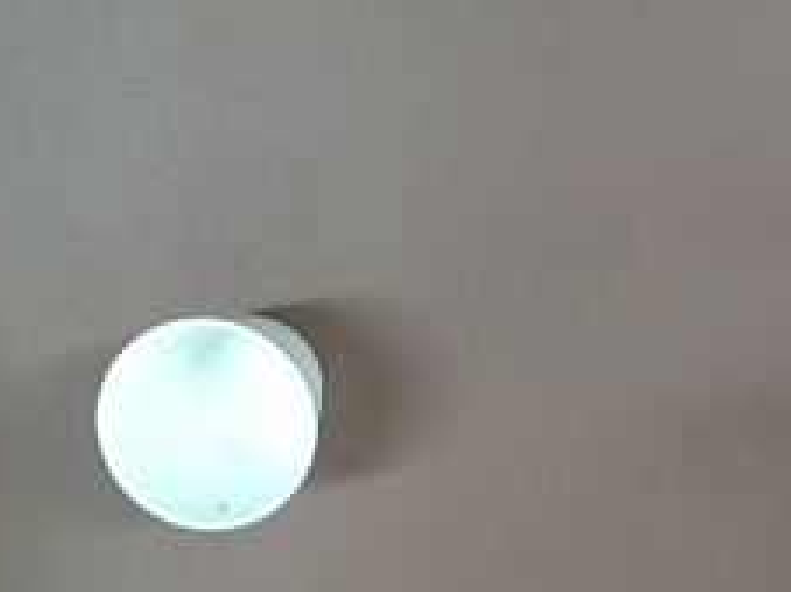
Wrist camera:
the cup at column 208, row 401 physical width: 7.8 cm
